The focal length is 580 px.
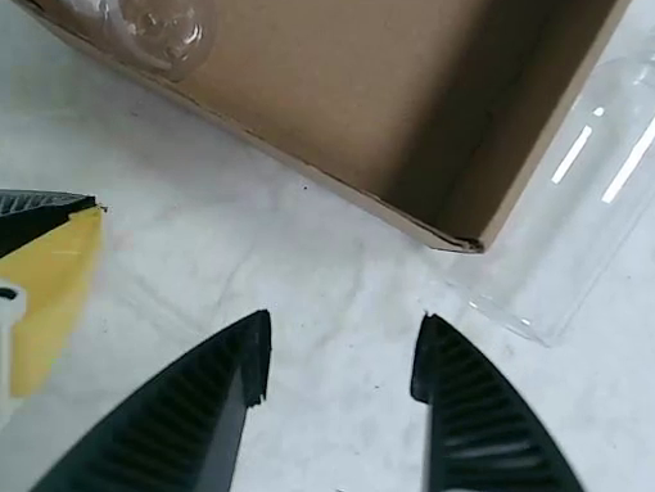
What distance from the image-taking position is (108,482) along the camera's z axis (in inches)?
3.28

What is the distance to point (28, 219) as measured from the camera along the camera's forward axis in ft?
0.54

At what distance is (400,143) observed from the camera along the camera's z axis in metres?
0.23

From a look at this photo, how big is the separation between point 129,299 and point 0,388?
0.10 m

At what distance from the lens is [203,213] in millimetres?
223

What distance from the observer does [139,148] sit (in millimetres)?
222

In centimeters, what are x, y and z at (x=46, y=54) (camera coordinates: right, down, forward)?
(-10.6, -7.2, 22.1)

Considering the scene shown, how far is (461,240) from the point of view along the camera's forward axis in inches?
7.33

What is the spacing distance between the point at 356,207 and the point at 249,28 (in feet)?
0.26

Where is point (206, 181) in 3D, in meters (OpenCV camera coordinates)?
(-0.047, -0.025, 0.223)

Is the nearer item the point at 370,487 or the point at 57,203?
the point at 57,203

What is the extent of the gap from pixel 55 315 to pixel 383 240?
0.12m

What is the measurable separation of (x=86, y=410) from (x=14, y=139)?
0.349ft

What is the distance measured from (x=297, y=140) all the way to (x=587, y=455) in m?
0.17

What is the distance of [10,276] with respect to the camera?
0.14 meters

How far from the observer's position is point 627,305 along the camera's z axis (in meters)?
0.23

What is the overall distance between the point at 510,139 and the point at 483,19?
6.4 centimetres

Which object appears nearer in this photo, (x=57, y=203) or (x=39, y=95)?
(x=57, y=203)

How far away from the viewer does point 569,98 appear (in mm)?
172

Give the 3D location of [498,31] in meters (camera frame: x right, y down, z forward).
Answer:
(0.067, -0.083, 0.232)
